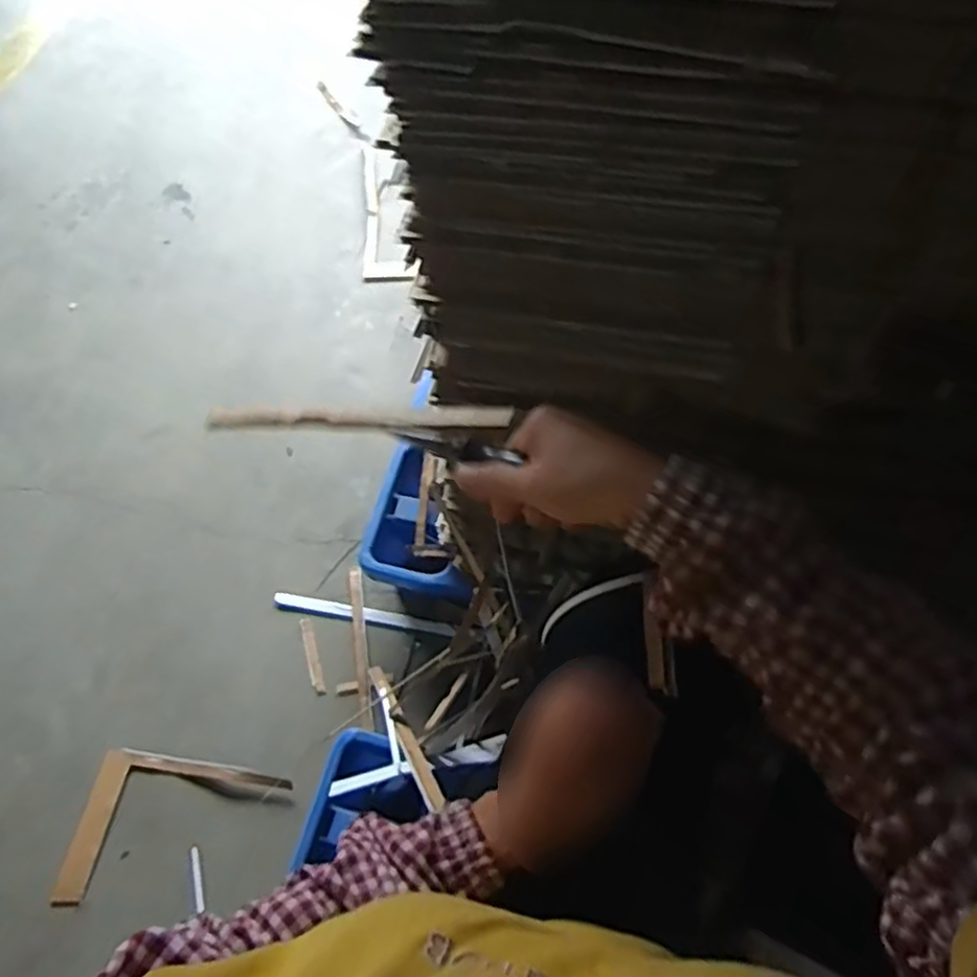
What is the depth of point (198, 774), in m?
0.924
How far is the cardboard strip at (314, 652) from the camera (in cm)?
106.2
